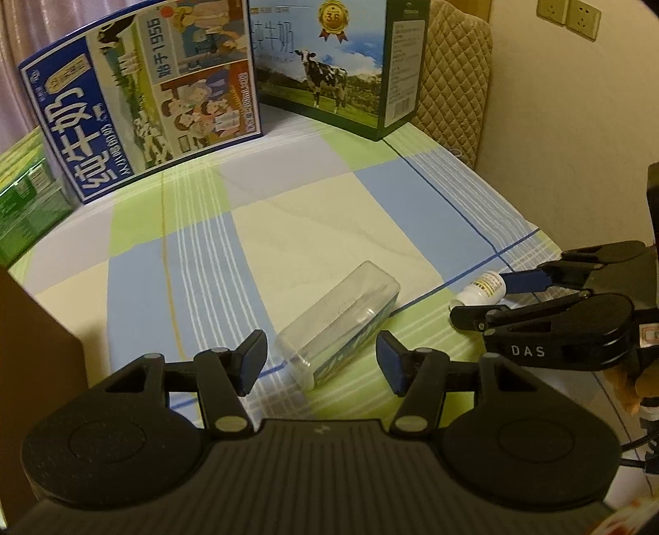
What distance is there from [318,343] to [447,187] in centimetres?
26.1

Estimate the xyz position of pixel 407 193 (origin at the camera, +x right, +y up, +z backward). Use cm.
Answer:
(9.5, 7.5, -32.5)

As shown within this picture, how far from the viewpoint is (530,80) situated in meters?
0.549

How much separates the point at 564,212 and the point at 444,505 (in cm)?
89.2

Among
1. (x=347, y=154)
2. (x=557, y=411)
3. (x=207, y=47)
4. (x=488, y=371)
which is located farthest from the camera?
(x=347, y=154)

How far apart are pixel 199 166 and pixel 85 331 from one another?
9.63 inches

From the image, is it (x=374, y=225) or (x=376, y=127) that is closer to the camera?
(x=374, y=225)

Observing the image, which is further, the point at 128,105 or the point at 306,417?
the point at 128,105

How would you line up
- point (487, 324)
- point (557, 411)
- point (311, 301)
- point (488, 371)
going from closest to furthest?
point (557, 411) → point (488, 371) → point (487, 324) → point (311, 301)

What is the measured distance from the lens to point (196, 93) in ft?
1.015

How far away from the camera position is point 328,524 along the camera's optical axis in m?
0.035

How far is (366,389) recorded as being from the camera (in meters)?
0.199

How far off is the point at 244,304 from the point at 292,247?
71 millimetres

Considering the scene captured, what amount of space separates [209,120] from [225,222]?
15.7 centimetres

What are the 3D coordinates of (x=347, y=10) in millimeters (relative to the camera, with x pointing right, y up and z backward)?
(29, 291, -267)

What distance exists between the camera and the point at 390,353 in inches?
4.60

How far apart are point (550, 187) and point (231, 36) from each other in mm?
819

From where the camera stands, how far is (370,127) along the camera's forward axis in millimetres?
379

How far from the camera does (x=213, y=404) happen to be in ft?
0.220

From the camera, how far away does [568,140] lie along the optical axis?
1.768 feet

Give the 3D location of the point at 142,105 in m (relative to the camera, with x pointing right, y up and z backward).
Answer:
(-0.213, 0.185, -0.283)

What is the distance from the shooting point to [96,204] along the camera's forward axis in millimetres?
325

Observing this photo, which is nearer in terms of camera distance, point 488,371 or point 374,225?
point 488,371
